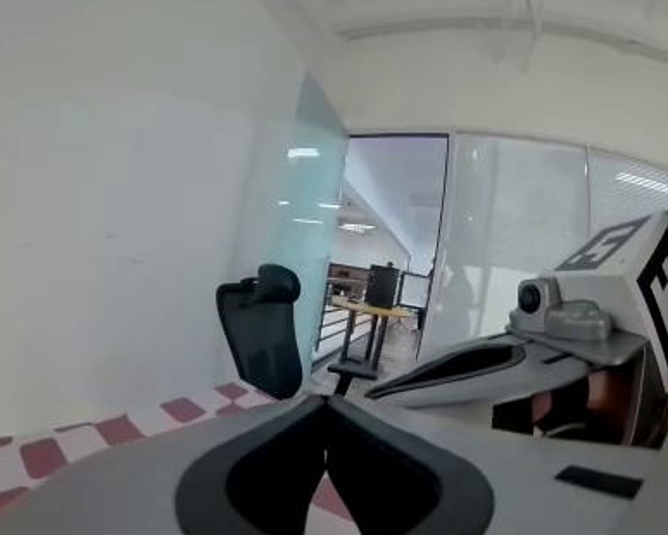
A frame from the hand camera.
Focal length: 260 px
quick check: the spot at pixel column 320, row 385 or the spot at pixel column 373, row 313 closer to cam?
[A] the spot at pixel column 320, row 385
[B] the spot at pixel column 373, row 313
A
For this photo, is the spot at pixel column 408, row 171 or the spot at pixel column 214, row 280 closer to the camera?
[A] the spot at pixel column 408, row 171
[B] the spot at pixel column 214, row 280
B
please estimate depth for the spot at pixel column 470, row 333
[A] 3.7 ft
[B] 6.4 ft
B
